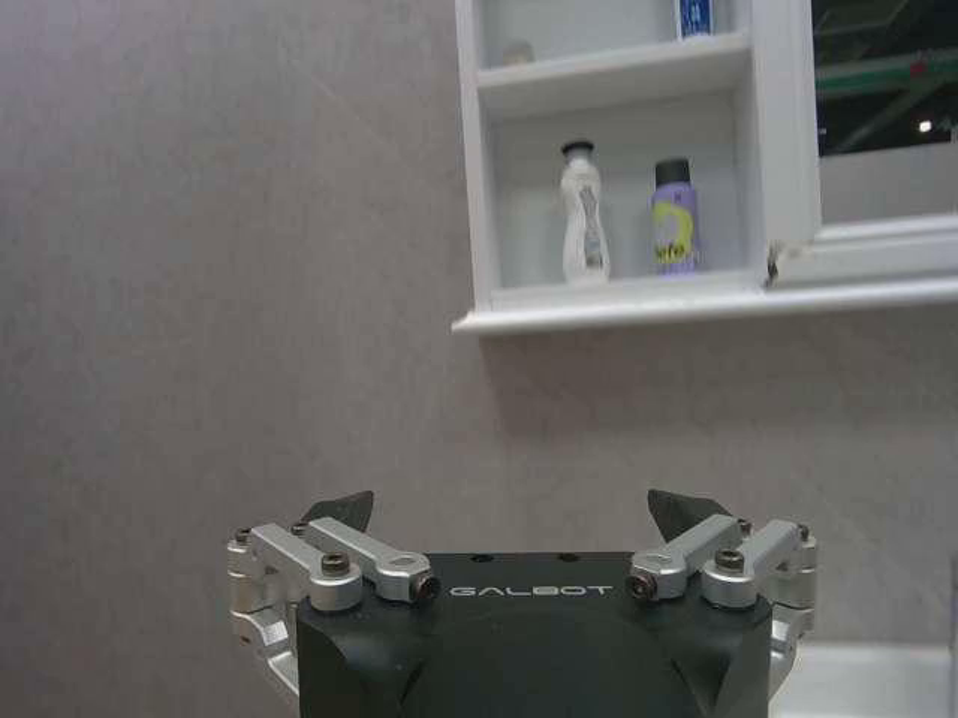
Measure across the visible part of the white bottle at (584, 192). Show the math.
Real size ≈ 14.7 cm
Edge pixels: (583, 141), (586, 283)
Apparent size = √((586 − 583)² + (283 − 141)²) = 142 px
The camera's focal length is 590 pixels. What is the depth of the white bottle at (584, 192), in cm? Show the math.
Depth = focal length × real size ÷ apparent size = 590 × 14.7 ÷ 142 = 61.1 cm
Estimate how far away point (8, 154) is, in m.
0.825
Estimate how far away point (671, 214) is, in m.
0.584
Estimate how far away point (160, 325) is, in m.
0.786
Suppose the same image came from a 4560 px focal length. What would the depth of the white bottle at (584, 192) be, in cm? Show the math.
Depth = focal length × real size ÷ apparent size = 4560 × 14.7 ÷ 142 = 472.1 cm
